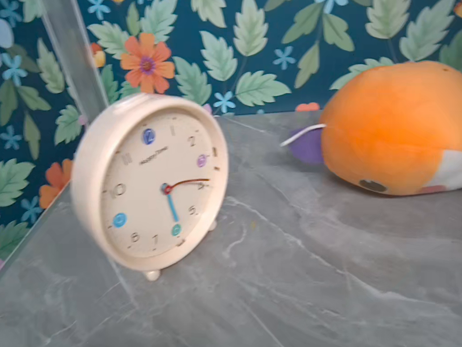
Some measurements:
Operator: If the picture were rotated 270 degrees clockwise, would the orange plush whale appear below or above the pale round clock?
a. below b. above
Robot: b
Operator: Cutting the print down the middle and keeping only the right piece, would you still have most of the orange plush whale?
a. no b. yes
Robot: b
